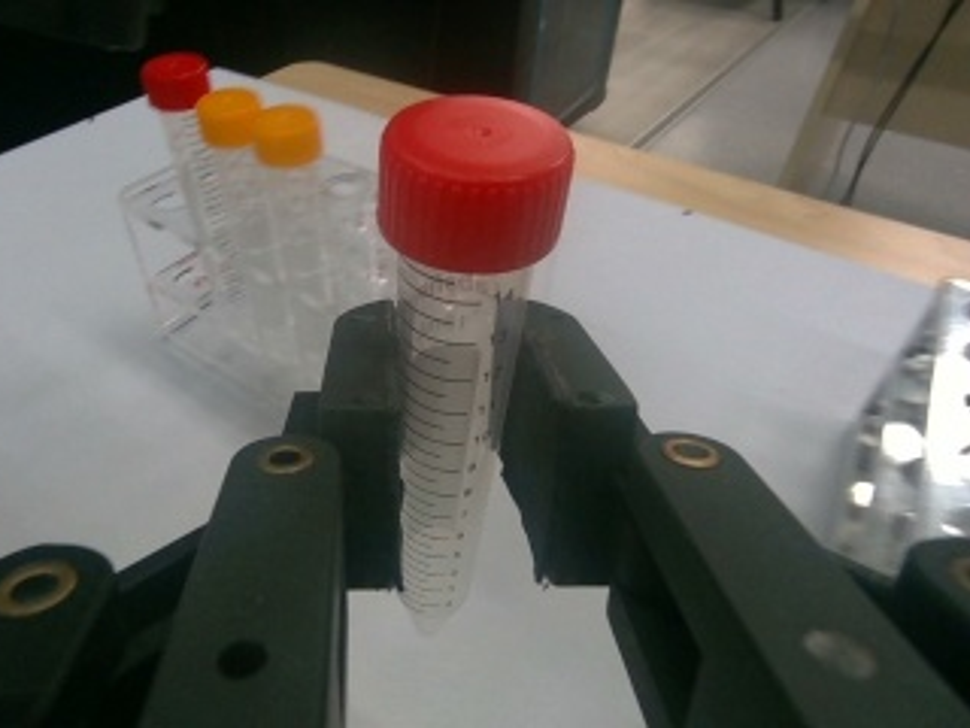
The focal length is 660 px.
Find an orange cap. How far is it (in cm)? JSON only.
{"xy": [289, 138], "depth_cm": 19.0}
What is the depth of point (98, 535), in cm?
23.3
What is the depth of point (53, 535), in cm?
23.3
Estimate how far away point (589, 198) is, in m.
0.395
